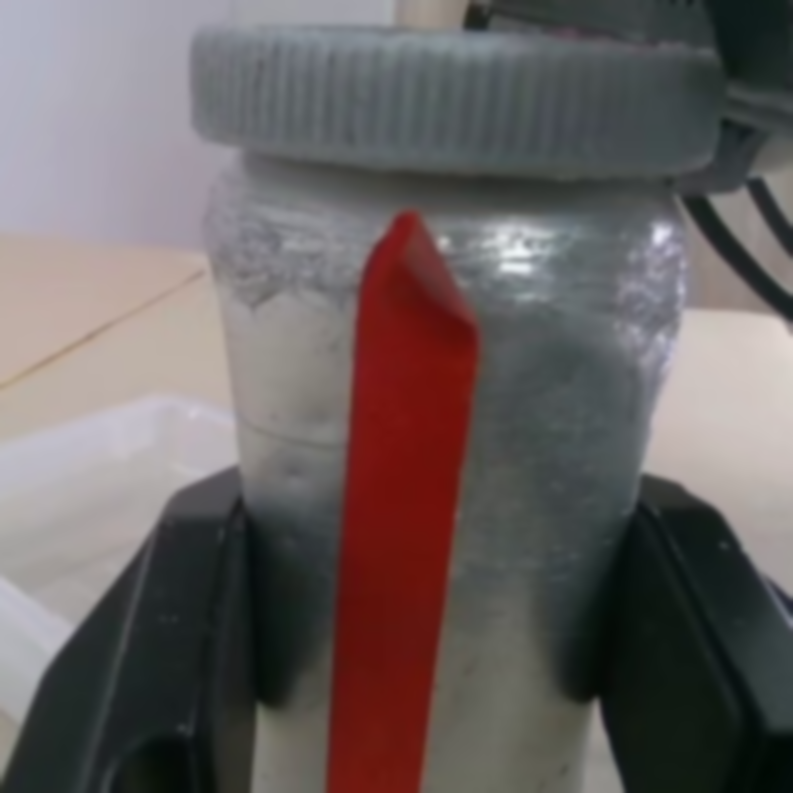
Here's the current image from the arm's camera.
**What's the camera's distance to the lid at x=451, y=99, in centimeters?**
6.1 cm

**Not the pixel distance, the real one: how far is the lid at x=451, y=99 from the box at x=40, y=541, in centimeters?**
23.5 cm

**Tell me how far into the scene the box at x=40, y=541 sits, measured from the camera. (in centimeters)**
26.6 cm

